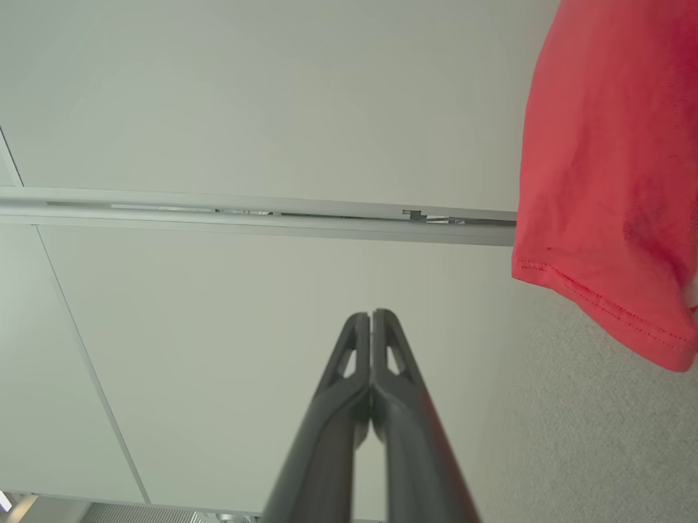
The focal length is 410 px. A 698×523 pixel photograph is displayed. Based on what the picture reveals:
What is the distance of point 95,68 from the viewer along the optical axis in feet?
1.484

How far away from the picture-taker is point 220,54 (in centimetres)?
43.3

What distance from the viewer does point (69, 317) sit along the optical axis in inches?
24.44

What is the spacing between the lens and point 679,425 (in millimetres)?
188

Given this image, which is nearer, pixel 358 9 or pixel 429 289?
pixel 358 9

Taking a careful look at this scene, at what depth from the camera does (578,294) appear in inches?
8.16

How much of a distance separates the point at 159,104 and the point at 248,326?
0.315 metres

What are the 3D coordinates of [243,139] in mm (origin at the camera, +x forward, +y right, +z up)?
(470, -117, 136)

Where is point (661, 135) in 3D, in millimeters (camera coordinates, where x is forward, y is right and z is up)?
(146, 116, 47)

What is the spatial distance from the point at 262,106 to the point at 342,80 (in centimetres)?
9.6

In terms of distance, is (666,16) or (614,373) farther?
(614,373)

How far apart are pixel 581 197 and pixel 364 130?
1.132 ft

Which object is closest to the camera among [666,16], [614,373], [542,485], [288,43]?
[666,16]

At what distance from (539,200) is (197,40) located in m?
0.384

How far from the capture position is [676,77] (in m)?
0.141

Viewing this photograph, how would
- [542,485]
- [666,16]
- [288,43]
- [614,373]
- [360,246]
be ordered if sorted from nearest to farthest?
[666,16] < [614,373] < [542,485] < [288,43] < [360,246]

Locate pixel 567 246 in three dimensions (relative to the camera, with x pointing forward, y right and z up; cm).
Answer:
(20.5, 11.2, 0.8)

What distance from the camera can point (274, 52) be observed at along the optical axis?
1.423ft

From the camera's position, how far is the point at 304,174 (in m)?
0.485

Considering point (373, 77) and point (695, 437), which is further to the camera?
point (373, 77)

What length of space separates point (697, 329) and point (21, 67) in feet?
2.090

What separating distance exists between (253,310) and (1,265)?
35.6 cm

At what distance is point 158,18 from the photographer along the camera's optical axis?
0.424 metres
